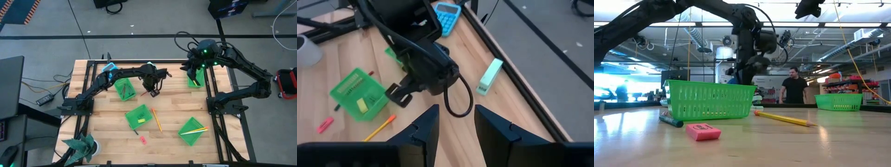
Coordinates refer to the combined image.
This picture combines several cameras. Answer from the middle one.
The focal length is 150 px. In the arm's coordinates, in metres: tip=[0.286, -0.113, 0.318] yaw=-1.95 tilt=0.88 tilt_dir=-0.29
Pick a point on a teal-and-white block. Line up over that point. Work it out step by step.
Teal-and-white block: pixel (489, 76)
Going straight down, the gripper lands at: (461, 153)
Error right in the image ≈ 0.091 m
Error up in the image ≈ 0.193 m
Image right, in the arm's axes = (cos(yaw), sin(yaw)) = (cos(-1.95), sin(-1.95)) = (-0.370, -0.929)
Image up, in the arm's axes = (-sin(yaw), cos(yaw)) = (0.929, -0.370)
Move = error right * image right + error up * image up = 0.091 * (-0.370, -0.929) + 0.193 * (0.929, -0.370) = (0.146, -0.156) m
Target = tip + move = (0.286, -0.113) + (0.146, -0.156) = (0.432, -0.269) m
Length of the move = sqrt(0.146^2 + (-0.156)^2) = 0.214 m
Lined up before moving (within 0.02 m)? 0.214 >= 0.02, so no
